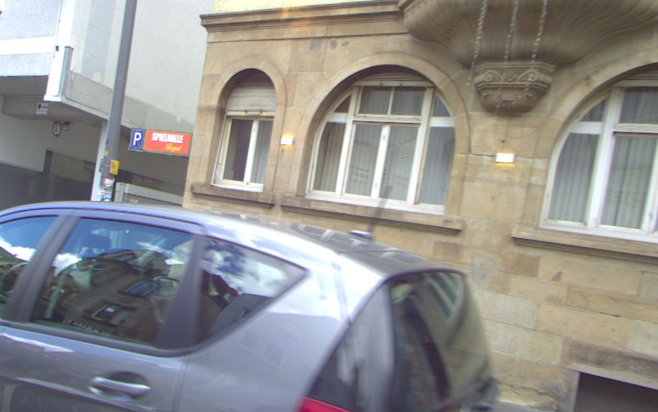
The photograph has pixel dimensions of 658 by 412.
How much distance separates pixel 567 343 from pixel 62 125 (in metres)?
11.0

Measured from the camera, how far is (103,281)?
2.05m

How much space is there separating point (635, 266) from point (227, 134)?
5.59 metres

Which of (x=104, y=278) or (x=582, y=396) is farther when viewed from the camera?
(x=582, y=396)

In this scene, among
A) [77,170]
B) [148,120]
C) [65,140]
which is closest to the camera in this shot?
[148,120]

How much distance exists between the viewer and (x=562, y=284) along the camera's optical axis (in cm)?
567

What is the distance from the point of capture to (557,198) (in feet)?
21.4

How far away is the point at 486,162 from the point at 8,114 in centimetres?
1113

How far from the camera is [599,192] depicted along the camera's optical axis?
5931mm

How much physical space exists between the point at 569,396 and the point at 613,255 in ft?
4.74

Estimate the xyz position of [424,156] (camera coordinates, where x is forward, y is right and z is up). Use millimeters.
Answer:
(6791, 1187, 592)

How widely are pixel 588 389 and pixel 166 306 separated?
4.55 meters

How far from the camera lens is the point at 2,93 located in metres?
11.7

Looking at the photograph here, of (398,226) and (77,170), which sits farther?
(77,170)

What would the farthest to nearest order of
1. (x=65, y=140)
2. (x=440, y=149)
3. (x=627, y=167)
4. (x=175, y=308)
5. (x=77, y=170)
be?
(x=77, y=170)
(x=65, y=140)
(x=440, y=149)
(x=627, y=167)
(x=175, y=308)

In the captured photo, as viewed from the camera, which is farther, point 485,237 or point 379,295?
point 485,237

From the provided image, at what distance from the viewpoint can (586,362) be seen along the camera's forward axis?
547 centimetres

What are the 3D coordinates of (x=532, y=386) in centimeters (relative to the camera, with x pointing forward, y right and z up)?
(559, 214, -185)

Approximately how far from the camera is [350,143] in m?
7.20

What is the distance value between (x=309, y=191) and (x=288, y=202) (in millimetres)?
445

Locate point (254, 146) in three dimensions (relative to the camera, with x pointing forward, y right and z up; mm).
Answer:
(7909, -1152, 866)

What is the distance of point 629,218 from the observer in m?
6.21

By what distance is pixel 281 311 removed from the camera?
3.10 m
